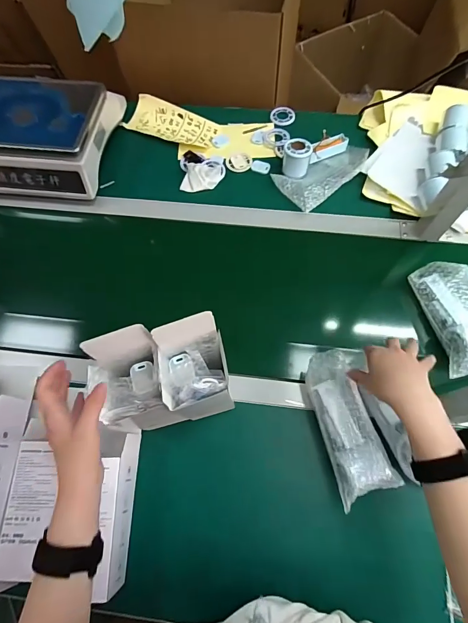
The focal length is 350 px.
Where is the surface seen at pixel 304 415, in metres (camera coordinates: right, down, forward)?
(0.114, 0.168, 0.558)

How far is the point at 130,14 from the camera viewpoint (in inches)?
37.83

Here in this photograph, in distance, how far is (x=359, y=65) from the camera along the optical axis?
1.599 metres

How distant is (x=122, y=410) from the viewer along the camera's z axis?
0.420 metres

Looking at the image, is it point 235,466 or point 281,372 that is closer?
point 235,466

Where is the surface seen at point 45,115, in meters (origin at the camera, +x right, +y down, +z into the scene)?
(-0.362, -0.377, 0.664)

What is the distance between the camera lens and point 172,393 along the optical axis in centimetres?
42.4

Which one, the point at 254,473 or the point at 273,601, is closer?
the point at 273,601

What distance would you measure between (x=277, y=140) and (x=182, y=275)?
0.370 metres

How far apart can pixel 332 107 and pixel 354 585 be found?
1400 mm

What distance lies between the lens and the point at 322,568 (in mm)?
490

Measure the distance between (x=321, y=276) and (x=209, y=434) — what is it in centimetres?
43.1

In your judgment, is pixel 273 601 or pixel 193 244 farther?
pixel 193 244

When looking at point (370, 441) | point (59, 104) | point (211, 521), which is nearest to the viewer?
point (370, 441)

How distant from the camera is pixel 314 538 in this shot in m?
0.507

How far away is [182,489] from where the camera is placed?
536 millimetres

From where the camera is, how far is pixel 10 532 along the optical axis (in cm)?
44.4

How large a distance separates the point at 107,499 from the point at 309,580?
30.6cm

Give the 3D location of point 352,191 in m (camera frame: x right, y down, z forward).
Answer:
(0.239, -0.243, 0.699)

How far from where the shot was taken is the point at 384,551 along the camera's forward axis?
0.473m

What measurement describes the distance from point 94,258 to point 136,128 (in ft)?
1.460

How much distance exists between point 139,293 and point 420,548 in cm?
66.9

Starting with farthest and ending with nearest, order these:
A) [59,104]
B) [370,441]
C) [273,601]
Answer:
[59,104]
[370,441]
[273,601]
